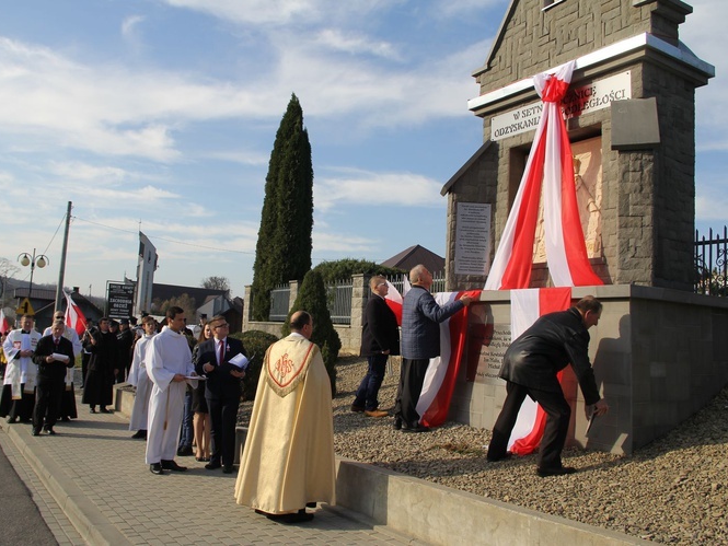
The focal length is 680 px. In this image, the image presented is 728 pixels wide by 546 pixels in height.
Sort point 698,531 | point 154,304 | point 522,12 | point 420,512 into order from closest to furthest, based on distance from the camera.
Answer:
point 698,531
point 420,512
point 522,12
point 154,304

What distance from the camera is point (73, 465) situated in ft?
27.7

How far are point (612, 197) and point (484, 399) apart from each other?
3477mm

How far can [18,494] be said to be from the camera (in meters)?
7.38

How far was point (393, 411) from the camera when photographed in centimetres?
915

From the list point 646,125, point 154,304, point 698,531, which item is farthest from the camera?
point 154,304

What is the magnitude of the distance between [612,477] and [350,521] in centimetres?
230

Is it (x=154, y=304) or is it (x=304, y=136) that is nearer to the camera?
(x=304, y=136)

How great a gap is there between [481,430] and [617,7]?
6254 millimetres

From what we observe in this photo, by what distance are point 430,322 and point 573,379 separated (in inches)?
73.3

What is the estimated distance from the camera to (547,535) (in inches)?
180

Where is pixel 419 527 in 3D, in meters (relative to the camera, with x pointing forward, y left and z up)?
(5.55, -0.45, -2.07)

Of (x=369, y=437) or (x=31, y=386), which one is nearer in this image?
(x=369, y=437)

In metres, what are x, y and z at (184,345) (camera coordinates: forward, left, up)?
(8.43, 2.23, -0.90)

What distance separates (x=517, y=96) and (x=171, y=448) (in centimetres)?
741

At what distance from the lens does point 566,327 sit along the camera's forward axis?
6123mm

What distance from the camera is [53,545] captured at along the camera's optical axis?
5.64 m

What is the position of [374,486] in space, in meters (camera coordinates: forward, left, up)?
(6.13, -0.10, -1.91)

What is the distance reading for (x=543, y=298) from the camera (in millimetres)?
7459

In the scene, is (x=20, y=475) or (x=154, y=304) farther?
(x=154, y=304)

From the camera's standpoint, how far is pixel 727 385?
25.7ft

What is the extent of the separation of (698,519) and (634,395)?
1841mm

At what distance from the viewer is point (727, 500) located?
5.03m
